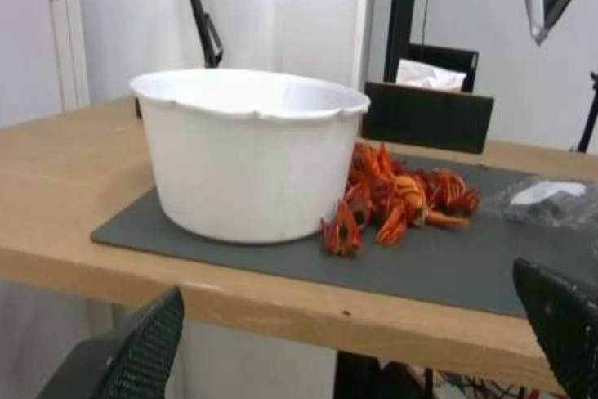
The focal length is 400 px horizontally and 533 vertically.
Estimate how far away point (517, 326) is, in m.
0.292
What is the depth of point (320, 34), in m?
0.824
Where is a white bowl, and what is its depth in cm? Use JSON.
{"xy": [252, 148], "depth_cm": 30.4}
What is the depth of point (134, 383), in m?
0.089
